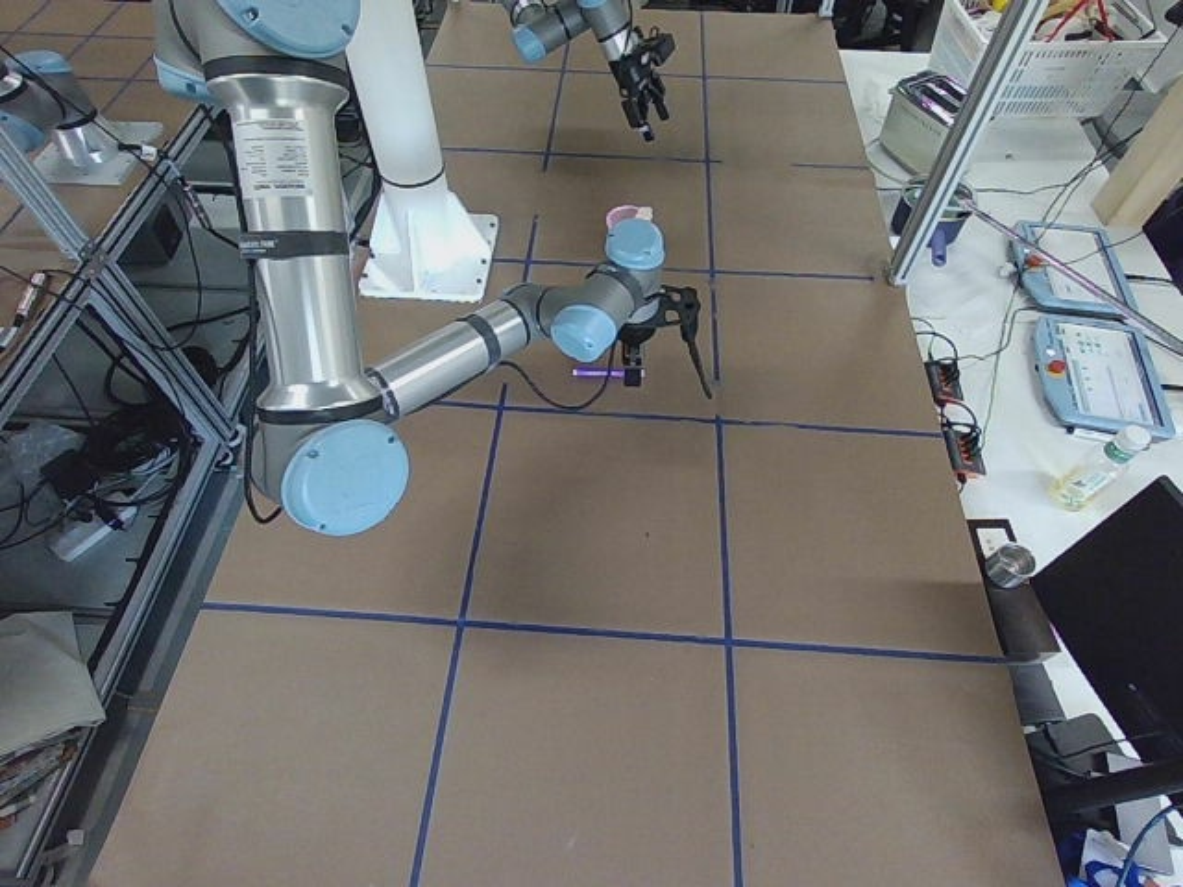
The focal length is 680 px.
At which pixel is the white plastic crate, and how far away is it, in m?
(1076, 52), 1.831 m
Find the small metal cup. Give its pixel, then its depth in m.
(1010, 566), 1.087 m
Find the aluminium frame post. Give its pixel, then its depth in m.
(1012, 43), 1.029 m
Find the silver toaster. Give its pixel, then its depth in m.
(923, 108), 1.750 m
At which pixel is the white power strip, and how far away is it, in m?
(65, 546), 1.868 m
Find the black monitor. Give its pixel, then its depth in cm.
(1113, 601), 85.8 cm
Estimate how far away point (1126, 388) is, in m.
1.41
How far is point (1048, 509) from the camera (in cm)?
125.2
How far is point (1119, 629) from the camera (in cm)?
85.9
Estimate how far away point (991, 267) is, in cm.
163.3
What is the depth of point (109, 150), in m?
1.71
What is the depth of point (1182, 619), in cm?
76.7
